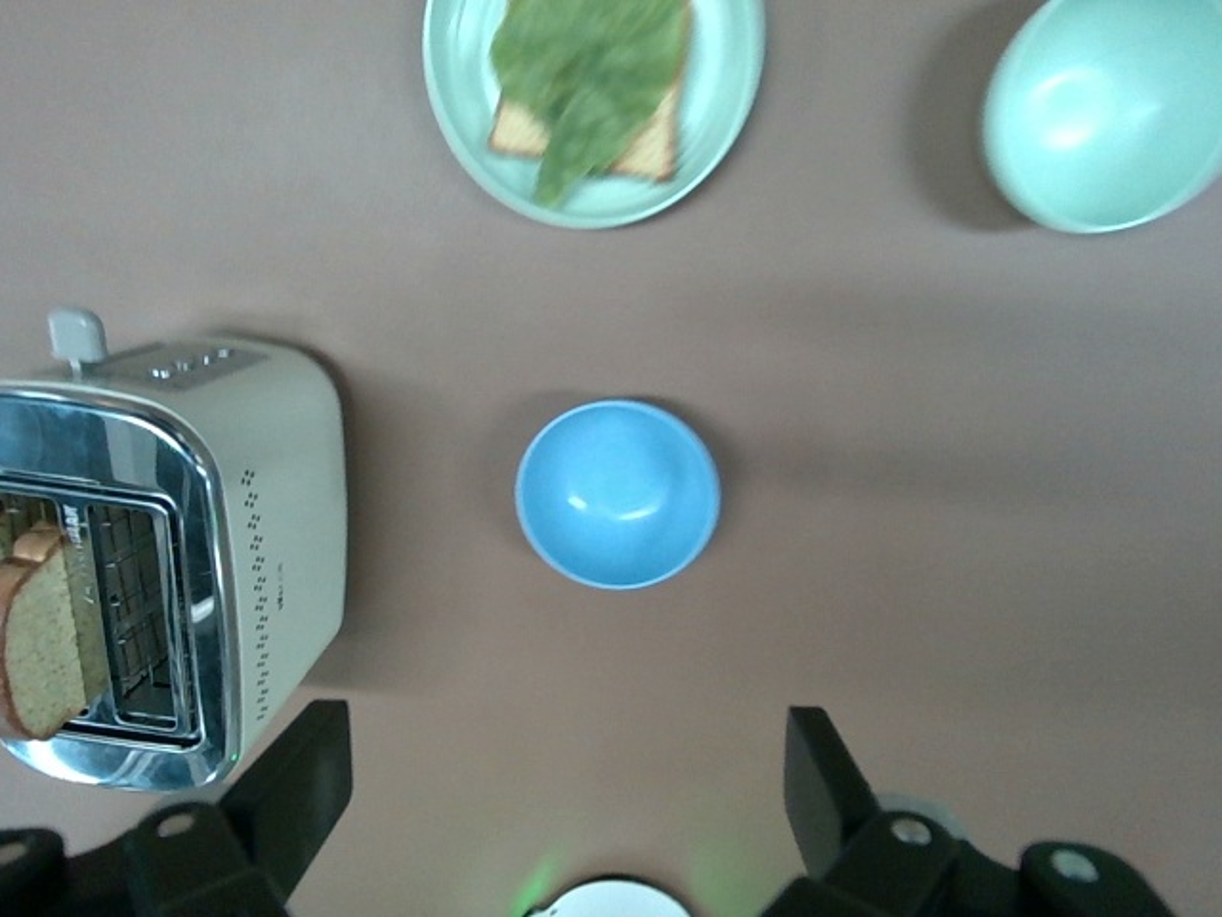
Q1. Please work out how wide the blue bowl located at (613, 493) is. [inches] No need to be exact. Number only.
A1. 5

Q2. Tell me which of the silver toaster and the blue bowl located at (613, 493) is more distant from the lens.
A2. blue bowl

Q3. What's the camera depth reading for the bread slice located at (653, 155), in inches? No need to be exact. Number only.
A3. 18

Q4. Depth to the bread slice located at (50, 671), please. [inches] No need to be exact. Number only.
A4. 15

